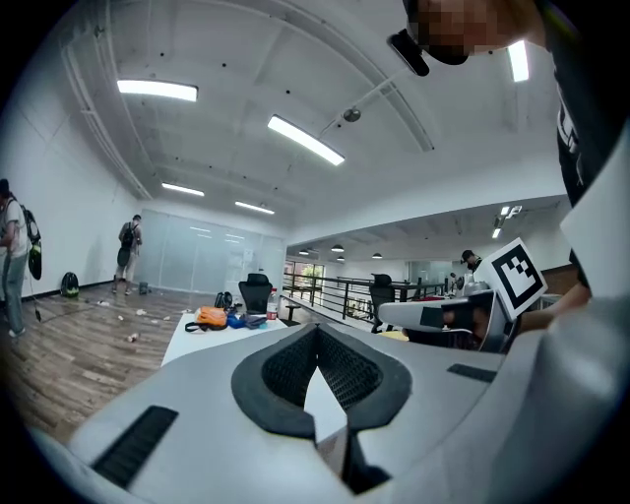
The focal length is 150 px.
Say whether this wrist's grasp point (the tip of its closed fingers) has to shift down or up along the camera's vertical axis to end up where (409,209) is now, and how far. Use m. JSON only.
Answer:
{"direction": "up", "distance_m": 0.784}

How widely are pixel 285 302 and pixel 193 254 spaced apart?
3545 millimetres

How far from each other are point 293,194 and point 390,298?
4.493 metres

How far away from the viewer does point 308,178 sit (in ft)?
13.285

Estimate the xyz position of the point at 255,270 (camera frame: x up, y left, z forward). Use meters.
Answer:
(-0.714, 2.277, 5.202)

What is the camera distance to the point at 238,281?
4.807 metres

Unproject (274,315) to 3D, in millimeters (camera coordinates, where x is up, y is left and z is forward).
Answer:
(-390, 260, 833)

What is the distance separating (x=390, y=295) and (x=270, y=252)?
4.760 meters

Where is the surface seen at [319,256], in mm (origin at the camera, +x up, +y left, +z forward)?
(-231, -84, 6084)

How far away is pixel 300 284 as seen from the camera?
5.655 m

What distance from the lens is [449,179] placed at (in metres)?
1.765

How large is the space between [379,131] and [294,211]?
4.216 metres

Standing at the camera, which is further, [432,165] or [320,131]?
[320,131]

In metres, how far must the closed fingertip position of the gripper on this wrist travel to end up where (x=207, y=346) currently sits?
0.677

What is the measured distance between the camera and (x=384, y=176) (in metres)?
2.788

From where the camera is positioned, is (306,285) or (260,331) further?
(306,285)

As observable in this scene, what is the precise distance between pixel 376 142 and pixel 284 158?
2.177m

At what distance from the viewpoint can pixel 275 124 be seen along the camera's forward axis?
4.973 ft

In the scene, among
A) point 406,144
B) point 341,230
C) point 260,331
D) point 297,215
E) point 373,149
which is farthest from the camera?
point 297,215

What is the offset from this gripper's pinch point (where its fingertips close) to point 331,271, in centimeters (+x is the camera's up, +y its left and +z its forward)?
(-76.8, -54.9, 580.2)

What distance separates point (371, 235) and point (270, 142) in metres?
4.172

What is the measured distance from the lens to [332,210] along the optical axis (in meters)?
4.011

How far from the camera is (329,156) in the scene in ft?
6.658

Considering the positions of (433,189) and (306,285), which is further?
(306,285)

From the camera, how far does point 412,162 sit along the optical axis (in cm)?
229.0

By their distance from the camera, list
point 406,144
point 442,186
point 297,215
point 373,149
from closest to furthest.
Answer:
1. point 442,186
2. point 406,144
3. point 373,149
4. point 297,215

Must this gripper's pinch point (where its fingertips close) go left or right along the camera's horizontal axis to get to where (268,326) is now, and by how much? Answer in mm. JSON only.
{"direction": "left", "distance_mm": 300}
